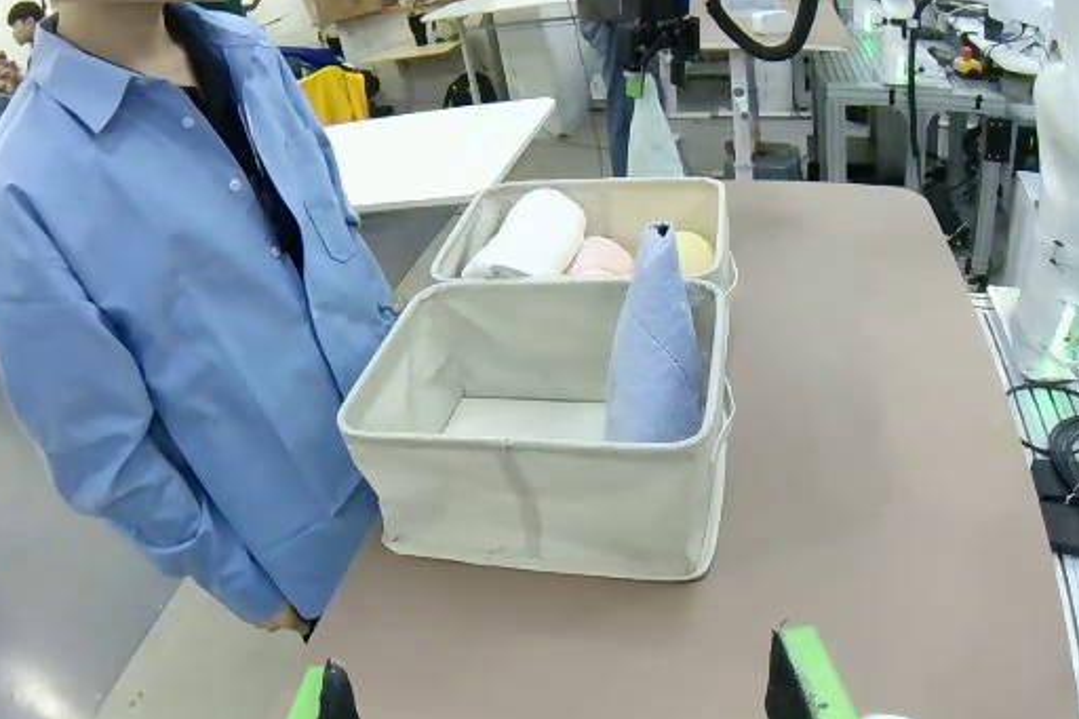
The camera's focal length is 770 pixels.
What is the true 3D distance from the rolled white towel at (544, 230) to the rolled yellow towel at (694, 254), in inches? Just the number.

7.2

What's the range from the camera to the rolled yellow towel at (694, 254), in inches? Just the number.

32.8

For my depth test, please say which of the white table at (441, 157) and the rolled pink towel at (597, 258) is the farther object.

white table

